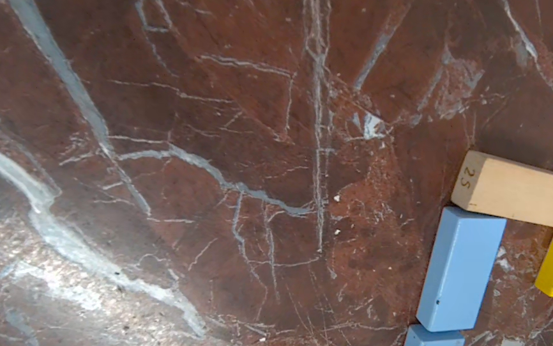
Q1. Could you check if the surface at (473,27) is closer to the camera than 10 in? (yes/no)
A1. yes

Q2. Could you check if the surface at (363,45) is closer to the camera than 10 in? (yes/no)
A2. yes

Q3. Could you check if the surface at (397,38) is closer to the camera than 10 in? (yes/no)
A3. yes

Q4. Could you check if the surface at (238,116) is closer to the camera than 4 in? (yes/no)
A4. no

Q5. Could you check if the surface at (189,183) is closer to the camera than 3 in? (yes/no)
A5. no

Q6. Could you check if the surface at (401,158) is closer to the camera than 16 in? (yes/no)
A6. yes

